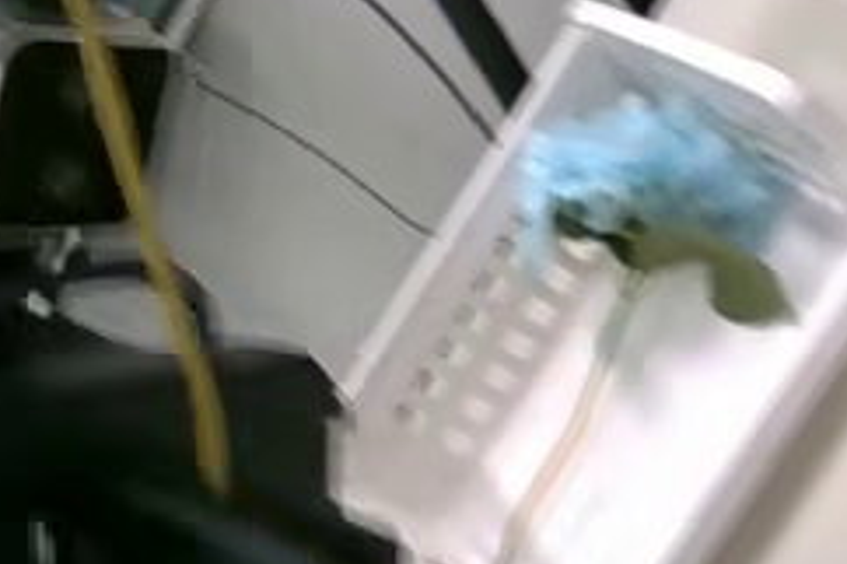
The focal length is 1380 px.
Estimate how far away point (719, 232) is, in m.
0.783
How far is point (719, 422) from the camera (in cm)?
73.7
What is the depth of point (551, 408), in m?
0.871
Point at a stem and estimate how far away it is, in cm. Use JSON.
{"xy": [614, 331], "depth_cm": 85.5}
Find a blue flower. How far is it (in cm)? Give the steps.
Position in the image: (621, 166)
Endpoints: (523, 173), (782, 173)
Size in the image = 782 − 523 = 259 px
Real size ≈ 14.8 cm
Depth = focal length × real size / size in the image = 1380 × 14.8 / 259 = 78.9 cm
